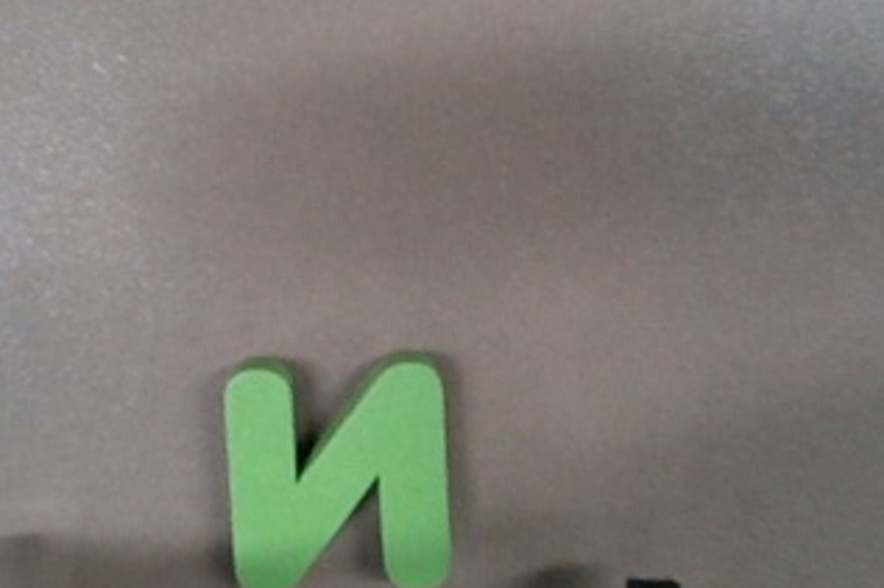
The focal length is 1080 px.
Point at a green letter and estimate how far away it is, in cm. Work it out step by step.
Pixel: (386, 444)
Endpoints: (231, 480), (446, 471)
Apparent span = sqrt((446 - 231)^2 + (480 - 471)^2) = 215 px
Real span ≈ 2.9 cm
Depth = focal length * real span / apparent span = 1080 * 2.9 / 215 = 14.6 cm
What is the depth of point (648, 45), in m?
0.152
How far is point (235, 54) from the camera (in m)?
0.152
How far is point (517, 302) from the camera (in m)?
0.154
